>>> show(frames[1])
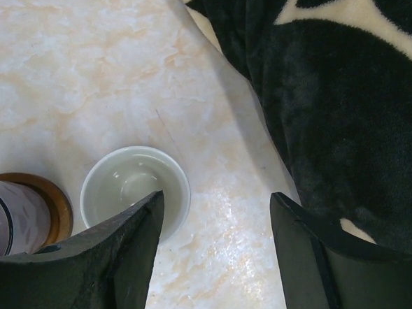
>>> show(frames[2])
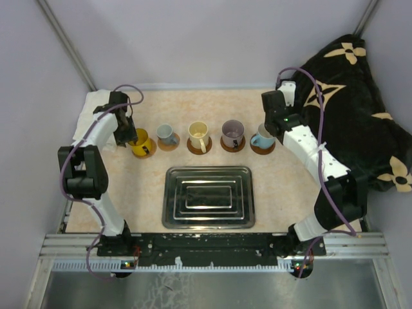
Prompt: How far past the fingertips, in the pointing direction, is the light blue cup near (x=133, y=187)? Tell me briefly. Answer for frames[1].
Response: 100 millimetres ahead.

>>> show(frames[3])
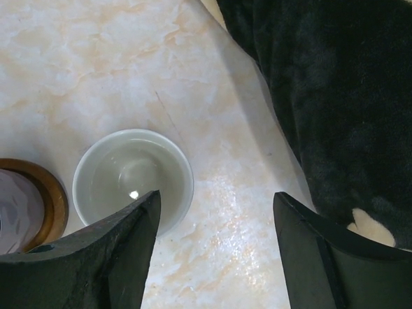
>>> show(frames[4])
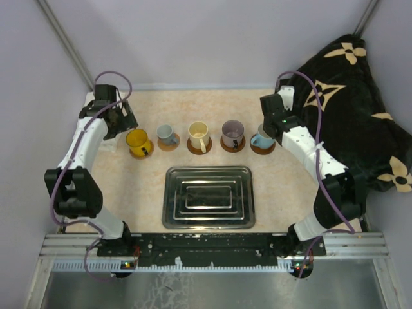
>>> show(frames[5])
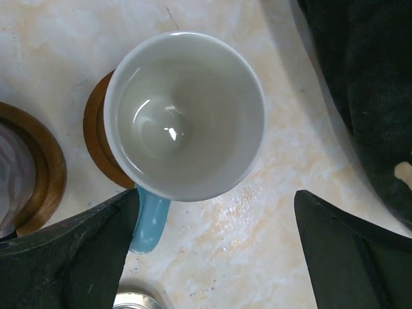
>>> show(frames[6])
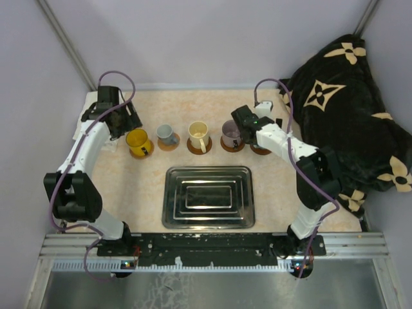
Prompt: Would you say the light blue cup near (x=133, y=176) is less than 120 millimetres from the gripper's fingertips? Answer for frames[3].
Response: Nope.

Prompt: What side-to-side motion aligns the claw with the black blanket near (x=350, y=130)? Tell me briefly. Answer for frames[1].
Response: Maybe 102 millimetres to the right.

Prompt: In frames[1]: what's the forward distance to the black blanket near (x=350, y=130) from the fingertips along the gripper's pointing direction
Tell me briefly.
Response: Something like 72 millimetres.

